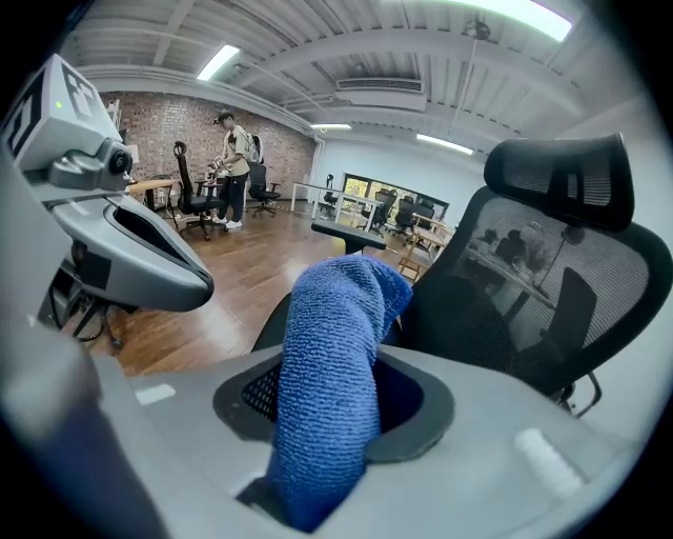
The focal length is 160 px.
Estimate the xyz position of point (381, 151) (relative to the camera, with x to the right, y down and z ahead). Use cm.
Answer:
(147.1, -343.6, 407.0)

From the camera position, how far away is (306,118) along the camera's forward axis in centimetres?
366.5

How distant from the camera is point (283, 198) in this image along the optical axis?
197.73 inches

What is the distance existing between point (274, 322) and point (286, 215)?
3442 mm

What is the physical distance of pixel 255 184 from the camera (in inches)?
114.58

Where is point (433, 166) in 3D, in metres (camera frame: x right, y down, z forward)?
(2.818, -2.733, 3.556)

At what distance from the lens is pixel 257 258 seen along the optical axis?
1651mm

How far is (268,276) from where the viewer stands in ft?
4.663

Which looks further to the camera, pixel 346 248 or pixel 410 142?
pixel 410 142

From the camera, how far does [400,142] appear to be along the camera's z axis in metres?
3.453

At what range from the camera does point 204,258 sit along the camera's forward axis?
4.646 feet

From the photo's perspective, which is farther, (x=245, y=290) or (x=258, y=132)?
(x=258, y=132)

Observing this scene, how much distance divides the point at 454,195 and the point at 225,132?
6.040m

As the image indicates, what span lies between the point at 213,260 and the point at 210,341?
98.3cm

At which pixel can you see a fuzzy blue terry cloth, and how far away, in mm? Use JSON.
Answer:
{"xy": [325, 390], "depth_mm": 52}

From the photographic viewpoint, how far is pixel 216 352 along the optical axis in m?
0.713

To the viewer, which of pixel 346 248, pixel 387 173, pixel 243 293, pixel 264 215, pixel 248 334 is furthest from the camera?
pixel 387 173

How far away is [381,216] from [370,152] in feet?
8.463
